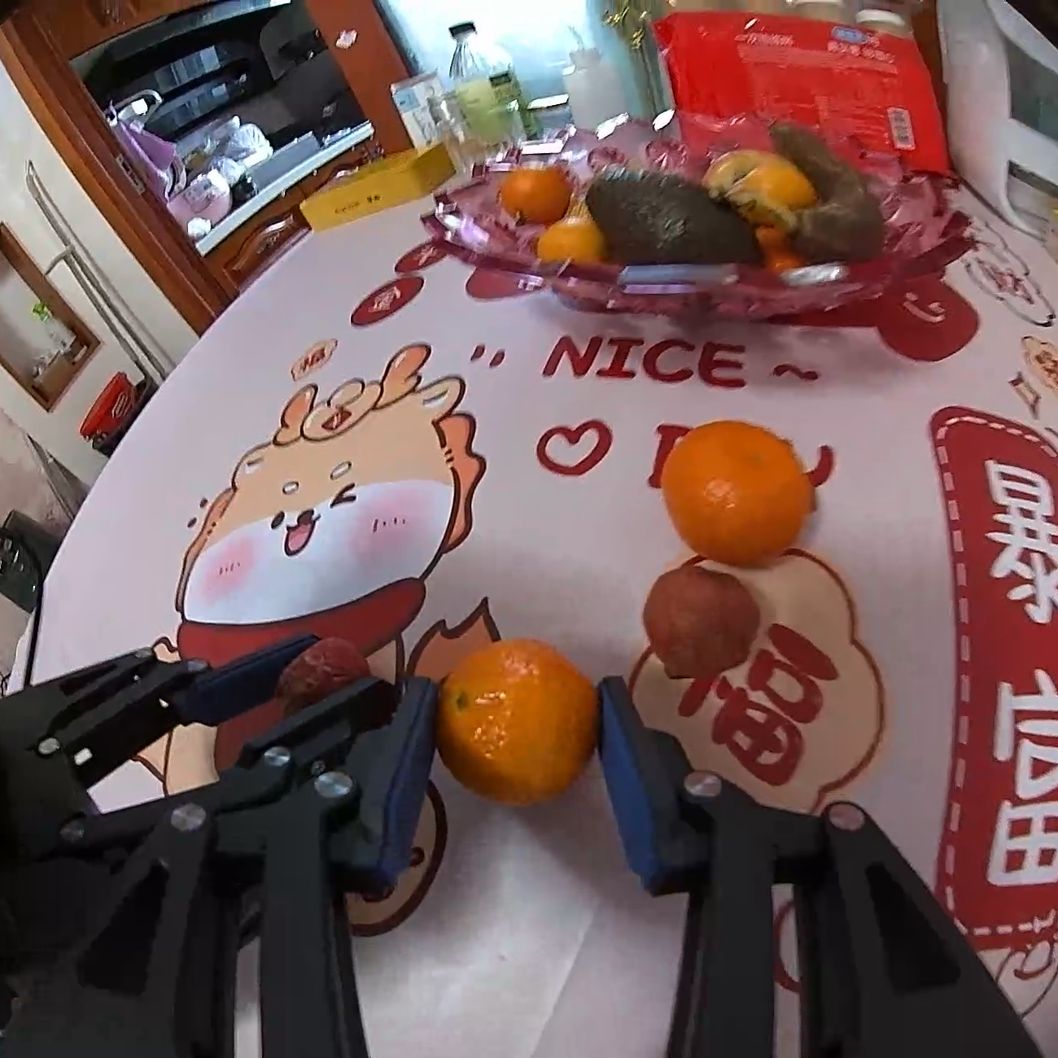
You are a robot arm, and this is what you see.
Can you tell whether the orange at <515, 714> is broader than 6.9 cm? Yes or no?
no
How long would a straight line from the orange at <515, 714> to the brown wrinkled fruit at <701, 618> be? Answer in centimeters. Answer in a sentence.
The distance is about 5.3 cm.
